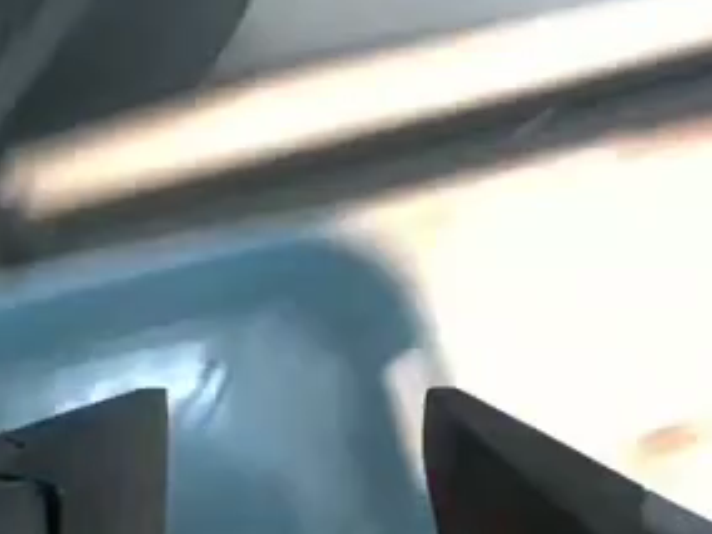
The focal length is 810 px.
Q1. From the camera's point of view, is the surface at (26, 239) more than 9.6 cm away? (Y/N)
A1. Y

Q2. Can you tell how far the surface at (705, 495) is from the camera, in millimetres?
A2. The depth of the surface at (705, 495) is 277 mm.

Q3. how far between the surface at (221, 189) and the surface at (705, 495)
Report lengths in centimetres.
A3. Going straight from the surface at (221, 189) to the surface at (705, 495) covers 18.2 cm.

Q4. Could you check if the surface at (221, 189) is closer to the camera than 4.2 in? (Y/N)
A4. N

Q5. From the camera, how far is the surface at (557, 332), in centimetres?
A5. The z-distance from the camera to the surface at (557, 332) is 27.5 cm.

